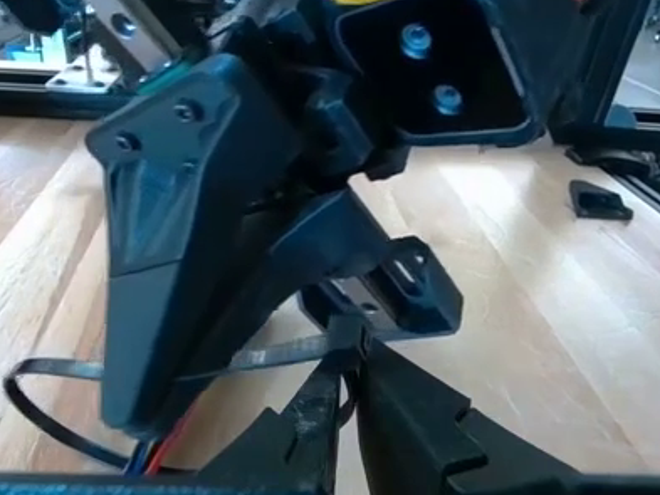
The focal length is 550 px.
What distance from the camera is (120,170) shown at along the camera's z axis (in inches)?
5.75

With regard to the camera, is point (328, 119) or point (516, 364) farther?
point (516, 364)

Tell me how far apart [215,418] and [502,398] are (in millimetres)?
110

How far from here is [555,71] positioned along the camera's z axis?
13.7cm

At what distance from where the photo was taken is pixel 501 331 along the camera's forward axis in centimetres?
25.0

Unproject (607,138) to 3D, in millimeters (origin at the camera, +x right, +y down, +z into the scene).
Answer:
(233, -92, 476)

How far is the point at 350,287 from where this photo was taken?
187 mm

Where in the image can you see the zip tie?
(261, 359)

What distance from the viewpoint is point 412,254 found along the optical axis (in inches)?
7.16

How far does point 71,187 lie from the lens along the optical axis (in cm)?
32.8

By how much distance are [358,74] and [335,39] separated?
0.011m

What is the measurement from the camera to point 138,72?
141mm

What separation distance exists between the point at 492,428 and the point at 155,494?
4.9 centimetres

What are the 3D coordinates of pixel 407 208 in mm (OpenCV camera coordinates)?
(48, -24, 349)

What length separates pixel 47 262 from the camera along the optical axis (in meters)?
0.256

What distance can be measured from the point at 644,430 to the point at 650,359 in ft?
0.160

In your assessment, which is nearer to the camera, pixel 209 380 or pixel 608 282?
pixel 209 380

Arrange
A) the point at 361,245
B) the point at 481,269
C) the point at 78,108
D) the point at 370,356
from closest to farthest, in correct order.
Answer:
1. the point at 370,356
2. the point at 361,245
3. the point at 481,269
4. the point at 78,108
